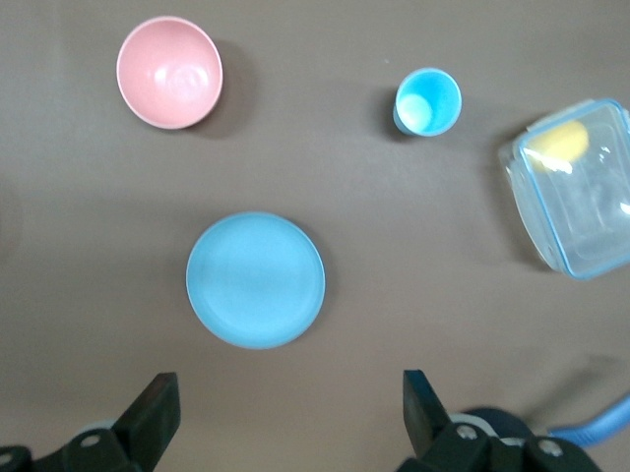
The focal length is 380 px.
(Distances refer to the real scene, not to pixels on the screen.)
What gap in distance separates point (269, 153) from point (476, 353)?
0.43 meters

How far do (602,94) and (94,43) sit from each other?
27.87 inches

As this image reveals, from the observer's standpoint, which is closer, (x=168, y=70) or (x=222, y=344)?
(x=168, y=70)

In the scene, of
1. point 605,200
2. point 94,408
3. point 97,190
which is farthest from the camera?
point 94,408

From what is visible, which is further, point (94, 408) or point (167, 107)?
point (94, 408)

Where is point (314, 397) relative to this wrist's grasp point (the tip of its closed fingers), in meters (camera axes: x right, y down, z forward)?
(0.006, 0.190, 0.428)

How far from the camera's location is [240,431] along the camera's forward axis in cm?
60.3

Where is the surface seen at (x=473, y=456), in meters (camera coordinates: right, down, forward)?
(0.039, 0.055, 0.094)

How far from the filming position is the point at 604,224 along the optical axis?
1.625 ft

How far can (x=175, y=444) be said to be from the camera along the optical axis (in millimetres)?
609

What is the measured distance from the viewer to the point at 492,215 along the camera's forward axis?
0.55m

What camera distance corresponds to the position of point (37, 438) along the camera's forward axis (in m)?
0.61

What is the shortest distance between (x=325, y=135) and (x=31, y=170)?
0.43m

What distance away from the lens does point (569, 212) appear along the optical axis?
494 mm

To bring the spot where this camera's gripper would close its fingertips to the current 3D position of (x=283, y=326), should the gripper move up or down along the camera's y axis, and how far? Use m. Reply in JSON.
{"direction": "down", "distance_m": 0.074}

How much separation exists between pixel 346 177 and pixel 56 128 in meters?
0.42

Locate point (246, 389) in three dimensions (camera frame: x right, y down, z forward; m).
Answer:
(-0.111, 0.238, 0.593)

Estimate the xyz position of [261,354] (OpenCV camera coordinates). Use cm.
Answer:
(-8.6, 18.0, 58.4)

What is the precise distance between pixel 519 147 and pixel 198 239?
45.4 centimetres

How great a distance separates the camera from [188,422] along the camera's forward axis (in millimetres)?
603

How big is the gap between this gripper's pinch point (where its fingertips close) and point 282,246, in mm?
398

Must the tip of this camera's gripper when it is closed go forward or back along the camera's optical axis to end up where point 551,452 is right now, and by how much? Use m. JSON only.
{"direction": "back", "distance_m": 0.072}

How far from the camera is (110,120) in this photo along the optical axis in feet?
1.77

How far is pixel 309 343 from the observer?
1.902 ft

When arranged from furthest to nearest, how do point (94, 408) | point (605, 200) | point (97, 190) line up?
point (94, 408)
point (97, 190)
point (605, 200)

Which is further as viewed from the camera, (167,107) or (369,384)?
(369,384)

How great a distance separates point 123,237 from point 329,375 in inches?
14.72
